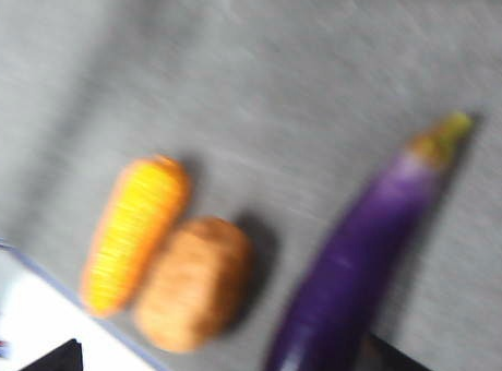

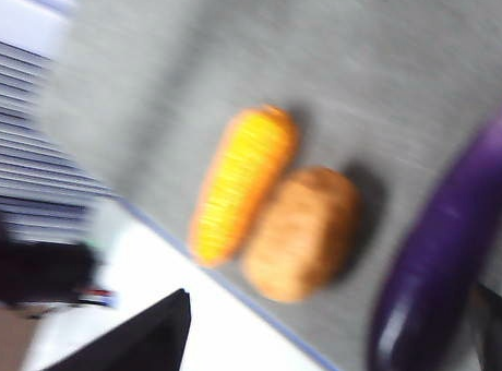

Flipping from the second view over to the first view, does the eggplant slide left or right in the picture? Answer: left
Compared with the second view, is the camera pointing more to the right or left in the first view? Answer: right
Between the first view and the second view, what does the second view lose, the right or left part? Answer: right
